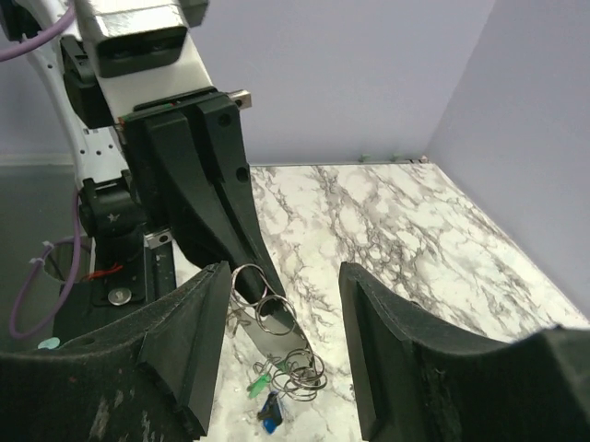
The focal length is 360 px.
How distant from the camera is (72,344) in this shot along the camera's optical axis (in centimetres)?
7.0

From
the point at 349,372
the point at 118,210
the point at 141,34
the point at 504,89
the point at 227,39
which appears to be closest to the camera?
the point at 141,34

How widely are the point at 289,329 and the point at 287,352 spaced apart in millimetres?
15

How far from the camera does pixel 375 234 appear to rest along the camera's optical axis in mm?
728

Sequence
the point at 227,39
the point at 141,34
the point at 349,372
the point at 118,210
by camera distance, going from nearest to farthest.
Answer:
the point at 141,34, the point at 118,210, the point at 349,372, the point at 227,39

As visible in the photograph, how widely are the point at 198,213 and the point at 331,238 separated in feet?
1.670

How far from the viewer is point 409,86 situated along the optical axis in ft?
2.872

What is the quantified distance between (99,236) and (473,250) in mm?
688

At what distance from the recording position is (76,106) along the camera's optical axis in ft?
0.981

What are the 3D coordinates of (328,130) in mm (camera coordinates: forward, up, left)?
(891, 230, -76)

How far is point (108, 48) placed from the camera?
0.155m

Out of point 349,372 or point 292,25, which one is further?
point 292,25

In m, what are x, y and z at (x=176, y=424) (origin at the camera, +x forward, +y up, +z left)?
(0.086, -0.048, 0.029)

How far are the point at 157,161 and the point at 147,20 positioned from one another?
0.227 ft

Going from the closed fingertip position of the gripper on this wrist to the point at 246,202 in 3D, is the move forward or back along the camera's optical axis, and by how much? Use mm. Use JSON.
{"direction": "forward", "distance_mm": 63}

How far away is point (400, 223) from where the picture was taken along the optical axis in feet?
2.525

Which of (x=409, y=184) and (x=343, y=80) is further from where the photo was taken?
(x=409, y=184)

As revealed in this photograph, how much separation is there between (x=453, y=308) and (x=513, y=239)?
307 mm

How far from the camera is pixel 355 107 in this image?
869 millimetres

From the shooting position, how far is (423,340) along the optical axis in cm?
6.9

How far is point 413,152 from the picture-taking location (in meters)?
1.034

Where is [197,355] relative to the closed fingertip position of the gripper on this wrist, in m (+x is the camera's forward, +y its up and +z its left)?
(-0.046, -0.018, 0.023)

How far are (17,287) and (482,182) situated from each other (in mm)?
941

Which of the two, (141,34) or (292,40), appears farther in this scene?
(292,40)

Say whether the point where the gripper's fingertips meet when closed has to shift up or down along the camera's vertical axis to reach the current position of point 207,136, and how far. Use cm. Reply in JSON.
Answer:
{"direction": "up", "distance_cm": 6.7}

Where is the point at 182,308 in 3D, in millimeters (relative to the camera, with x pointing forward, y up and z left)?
(95, -22, 30)

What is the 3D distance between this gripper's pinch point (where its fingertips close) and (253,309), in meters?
0.072
